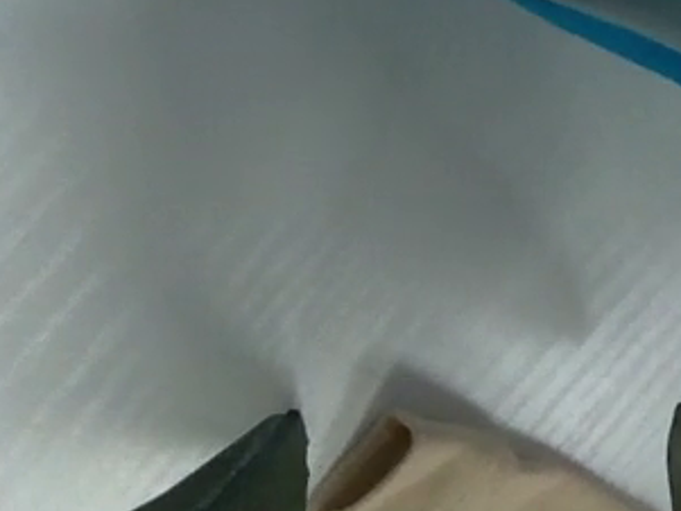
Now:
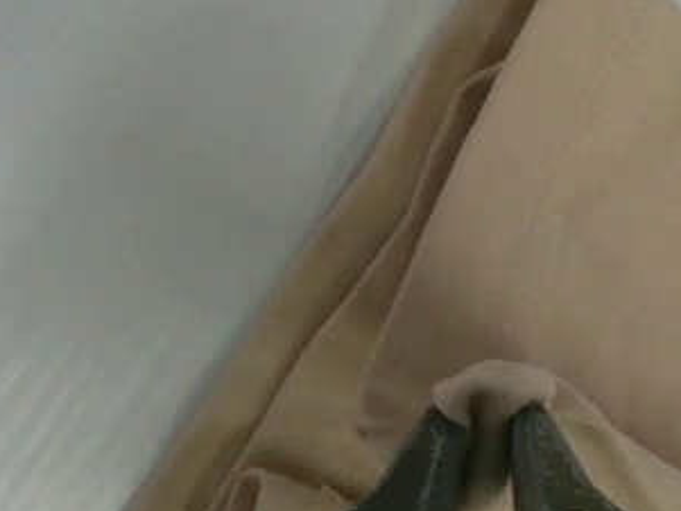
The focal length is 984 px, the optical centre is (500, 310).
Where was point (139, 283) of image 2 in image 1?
out of view
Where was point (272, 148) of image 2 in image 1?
out of view
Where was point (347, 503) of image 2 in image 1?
on the gripper
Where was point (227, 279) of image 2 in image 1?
out of view
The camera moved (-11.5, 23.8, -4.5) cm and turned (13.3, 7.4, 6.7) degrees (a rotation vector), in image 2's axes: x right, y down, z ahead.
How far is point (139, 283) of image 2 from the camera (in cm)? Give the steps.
Match in image 1: out of view, so can't triangulate
Depth ≈ 15.7 cm
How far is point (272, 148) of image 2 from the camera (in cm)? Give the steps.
Match in image 1: out of view, so can't triangulate
Depth ≈ 16.2 cm
